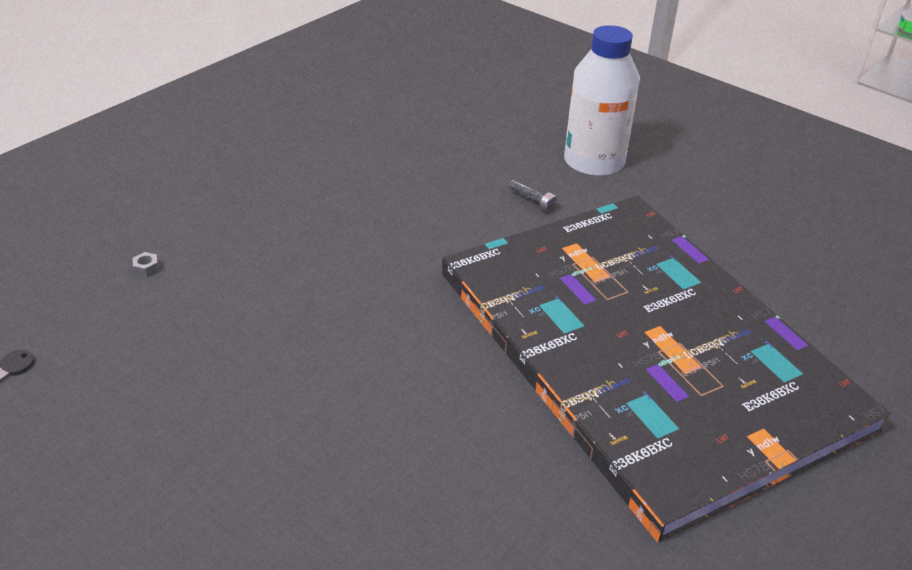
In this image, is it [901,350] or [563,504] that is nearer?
[563,504]

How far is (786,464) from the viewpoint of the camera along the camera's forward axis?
0.510 meters

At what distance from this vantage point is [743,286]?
625 millimetres

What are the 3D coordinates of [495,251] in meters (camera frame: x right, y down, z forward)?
(0.028, -0.024, 0.647)

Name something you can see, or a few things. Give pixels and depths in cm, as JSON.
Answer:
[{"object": "nut", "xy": [145, 264], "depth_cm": 63.7}, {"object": "bolt", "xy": [536, 197], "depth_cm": 70.9}]

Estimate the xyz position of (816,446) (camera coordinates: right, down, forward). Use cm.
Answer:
(20.4, 9.1, 52.0)

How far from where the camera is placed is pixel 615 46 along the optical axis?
689mm

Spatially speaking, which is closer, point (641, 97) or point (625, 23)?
point (641, 97)

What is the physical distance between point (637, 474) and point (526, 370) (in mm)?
101

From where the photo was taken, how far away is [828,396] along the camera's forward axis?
55.0 centimetres

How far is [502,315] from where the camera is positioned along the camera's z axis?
0.597m

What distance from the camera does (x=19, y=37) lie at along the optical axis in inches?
93.81

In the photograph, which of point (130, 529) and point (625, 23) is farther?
point (625, 23)

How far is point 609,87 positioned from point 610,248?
0.133 m

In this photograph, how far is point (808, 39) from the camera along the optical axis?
2.495 metres

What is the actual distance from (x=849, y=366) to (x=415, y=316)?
0.931 feet

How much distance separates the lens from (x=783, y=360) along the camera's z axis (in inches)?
22.53

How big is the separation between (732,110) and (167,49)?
1865 millimetres
